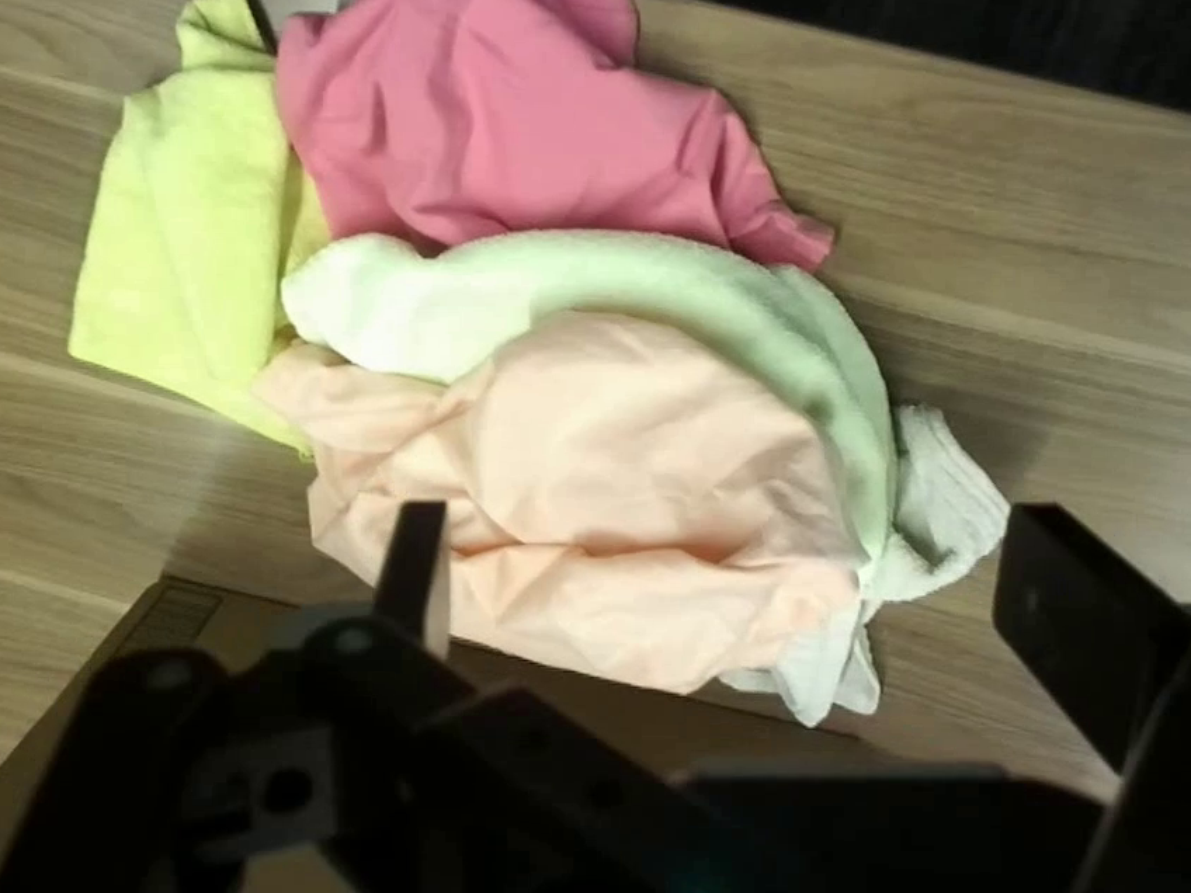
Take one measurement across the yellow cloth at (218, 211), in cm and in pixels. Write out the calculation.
Real size: about 12.8 cm
Edges: (97, 199), (325, 222)
Size in pixels = sqrt((325 - 97)^2 + (222 - 199)^2) = 229 px
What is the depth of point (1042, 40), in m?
1.176
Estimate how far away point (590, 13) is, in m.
0.475
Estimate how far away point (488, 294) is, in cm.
48.9
